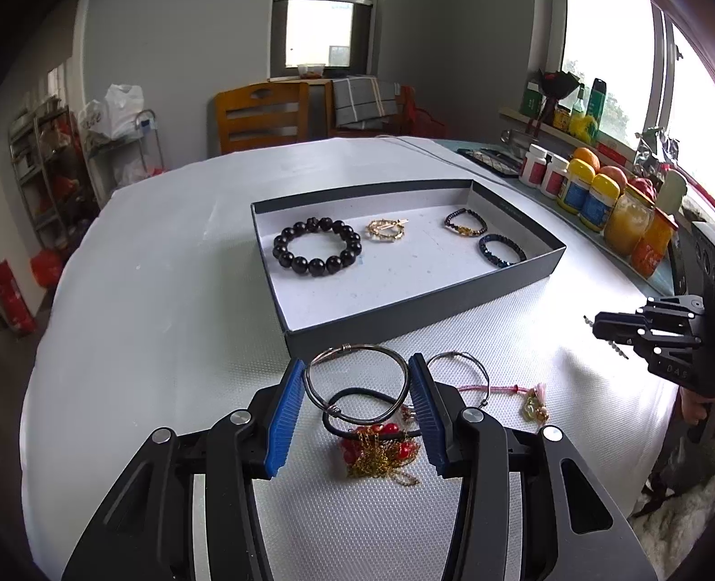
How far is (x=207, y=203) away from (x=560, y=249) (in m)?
0.444

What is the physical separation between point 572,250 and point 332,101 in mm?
1105

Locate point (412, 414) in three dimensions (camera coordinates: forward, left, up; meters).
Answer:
(0.153, -0.033, -0.074)

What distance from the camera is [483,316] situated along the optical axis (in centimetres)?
21.6

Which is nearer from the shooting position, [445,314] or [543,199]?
[445,314]

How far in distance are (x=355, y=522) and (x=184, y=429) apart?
0.114 meters

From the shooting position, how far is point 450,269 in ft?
0.830

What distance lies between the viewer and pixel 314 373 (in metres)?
0.172

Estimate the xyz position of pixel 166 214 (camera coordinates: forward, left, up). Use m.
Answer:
(0.320, 0.272, 0.110)

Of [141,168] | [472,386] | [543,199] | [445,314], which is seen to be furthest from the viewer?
[141,168]

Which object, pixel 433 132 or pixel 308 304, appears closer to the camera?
pixel 308 304

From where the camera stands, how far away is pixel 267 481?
119mm

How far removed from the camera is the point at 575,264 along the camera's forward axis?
29.1 cm

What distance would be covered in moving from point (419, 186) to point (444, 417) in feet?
0.980

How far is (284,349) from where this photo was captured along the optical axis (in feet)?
0.603

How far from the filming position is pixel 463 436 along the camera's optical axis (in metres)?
0.070

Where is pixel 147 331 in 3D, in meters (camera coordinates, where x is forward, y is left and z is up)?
(0.182, 0.174, -0.033)

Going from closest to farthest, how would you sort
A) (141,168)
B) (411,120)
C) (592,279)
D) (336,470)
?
(336,470) → (592,279) → (141,168) → (411,120)

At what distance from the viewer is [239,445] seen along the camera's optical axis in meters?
0.062

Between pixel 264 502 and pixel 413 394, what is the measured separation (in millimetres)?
100

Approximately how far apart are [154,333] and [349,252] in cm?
18.1

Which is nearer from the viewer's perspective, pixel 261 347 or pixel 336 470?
pixel 336 470

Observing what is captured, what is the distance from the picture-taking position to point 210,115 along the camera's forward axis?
3.057 feet
